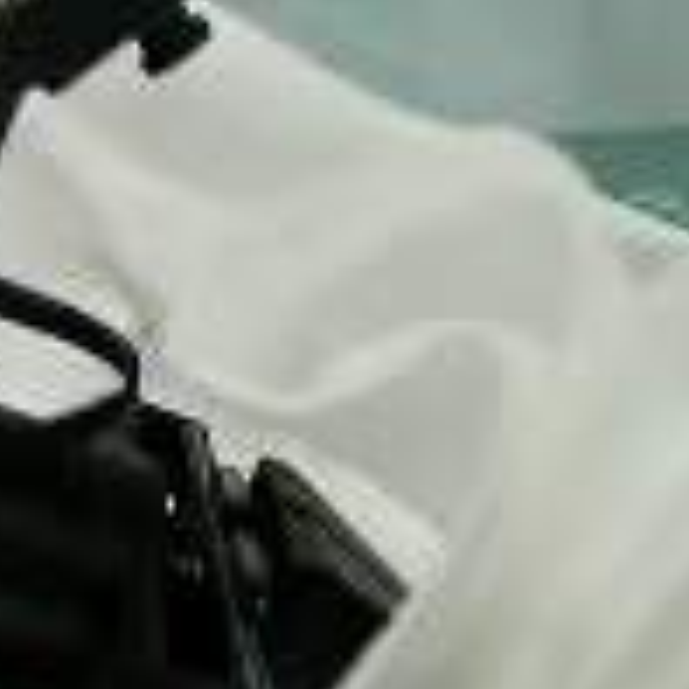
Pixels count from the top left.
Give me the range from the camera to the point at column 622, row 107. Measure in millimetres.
396 mm.
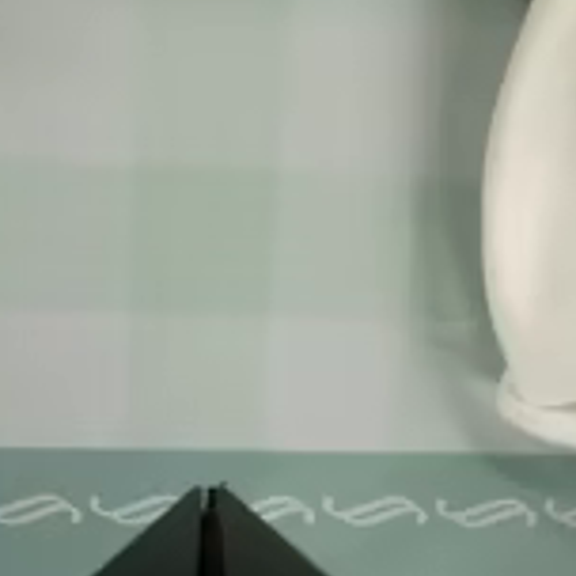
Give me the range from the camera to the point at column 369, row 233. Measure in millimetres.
259 mm.
